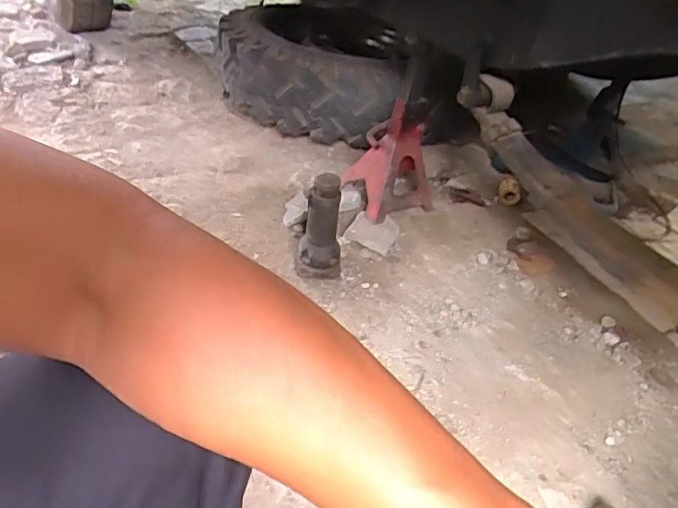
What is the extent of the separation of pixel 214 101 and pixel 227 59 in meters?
0.15

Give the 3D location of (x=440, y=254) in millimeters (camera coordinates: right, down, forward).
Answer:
(207, 1, 1073)

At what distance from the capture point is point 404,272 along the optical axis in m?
1.04

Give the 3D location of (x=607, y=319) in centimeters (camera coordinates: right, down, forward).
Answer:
(50.1, 12.2, 98.3)

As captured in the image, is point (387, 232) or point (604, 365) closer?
point (604, 365)

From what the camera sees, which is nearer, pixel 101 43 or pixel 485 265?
pixel 485 265

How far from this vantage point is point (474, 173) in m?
1.33

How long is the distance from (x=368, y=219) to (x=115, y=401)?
933mm

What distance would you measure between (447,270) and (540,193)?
10.55 inches

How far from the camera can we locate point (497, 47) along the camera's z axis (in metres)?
0.87

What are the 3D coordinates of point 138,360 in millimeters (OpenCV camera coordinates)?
(-78, 41, 205)

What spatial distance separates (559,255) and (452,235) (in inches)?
9.38

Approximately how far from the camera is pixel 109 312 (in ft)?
0.66

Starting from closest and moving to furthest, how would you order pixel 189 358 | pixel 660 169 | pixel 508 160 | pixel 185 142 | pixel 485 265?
pixel 189 358
pixel 508 160
pixel 485 265
pixel 185 142
pixel 660 169

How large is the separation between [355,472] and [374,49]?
1.63 m

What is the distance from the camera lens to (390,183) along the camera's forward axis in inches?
43.16

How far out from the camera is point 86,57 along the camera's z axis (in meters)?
1.65

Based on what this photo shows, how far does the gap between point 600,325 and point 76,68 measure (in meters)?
1.56

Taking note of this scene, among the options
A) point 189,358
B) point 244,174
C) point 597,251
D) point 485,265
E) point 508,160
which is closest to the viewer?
point 189,358

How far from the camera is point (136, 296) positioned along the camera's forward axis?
198 mm

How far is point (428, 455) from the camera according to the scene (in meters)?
0.22

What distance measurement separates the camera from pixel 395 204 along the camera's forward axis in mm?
1144

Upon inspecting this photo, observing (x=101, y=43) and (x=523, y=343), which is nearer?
(x=523, y=343)
